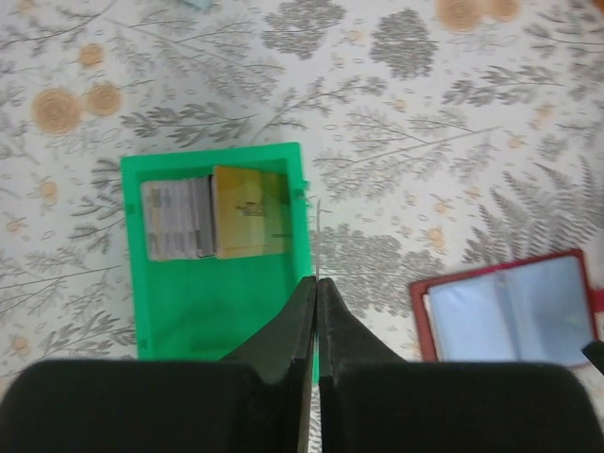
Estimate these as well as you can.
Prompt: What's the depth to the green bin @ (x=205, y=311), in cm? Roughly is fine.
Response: 35 cm

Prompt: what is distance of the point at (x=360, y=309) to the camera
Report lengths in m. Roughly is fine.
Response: 0.35 m

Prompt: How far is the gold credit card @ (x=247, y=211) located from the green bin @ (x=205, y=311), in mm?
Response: 115 mm

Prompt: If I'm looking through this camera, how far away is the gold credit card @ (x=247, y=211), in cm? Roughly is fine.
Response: 28 cm

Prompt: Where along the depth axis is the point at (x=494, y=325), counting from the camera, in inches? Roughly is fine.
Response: 13 in

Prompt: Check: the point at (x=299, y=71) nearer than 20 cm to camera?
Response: no

